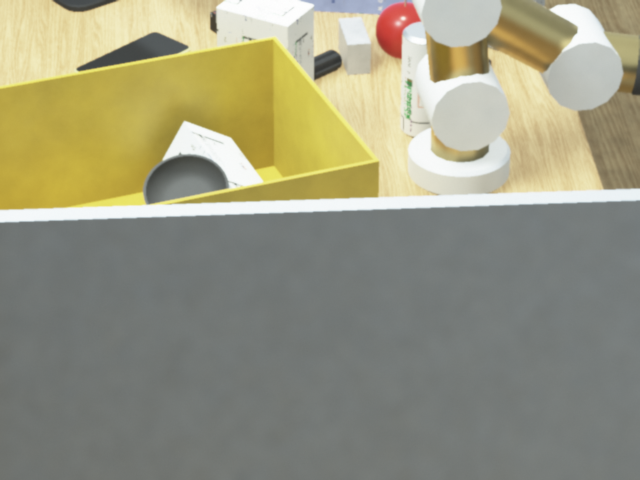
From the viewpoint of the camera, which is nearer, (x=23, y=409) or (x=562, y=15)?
(x=23, y=409)

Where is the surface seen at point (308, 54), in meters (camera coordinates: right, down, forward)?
(-0.013, -0.215, 2.775)

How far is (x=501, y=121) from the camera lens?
2.700 metres

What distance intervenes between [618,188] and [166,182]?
2.130m

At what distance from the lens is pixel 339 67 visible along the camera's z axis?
299.3cm

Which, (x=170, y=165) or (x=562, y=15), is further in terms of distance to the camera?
(x=562, y=15)

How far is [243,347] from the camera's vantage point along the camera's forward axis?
228.0 centimetres

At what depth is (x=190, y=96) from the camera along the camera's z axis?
8.859 feet

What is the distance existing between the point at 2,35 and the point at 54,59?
9.8 cm

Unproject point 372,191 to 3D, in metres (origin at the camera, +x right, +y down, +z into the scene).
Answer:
(0.055, -0.050, 2.489)

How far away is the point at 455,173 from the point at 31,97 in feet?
1.599

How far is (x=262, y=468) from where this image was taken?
2359 millimetres

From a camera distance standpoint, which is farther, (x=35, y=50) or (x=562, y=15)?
(x=35, y=50)

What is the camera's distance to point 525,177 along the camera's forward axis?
2.778 meters

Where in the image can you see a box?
[354, 46]

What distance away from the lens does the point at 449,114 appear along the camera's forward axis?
268.4 cm

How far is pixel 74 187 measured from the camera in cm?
270.3

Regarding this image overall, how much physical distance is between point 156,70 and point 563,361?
0.626 m
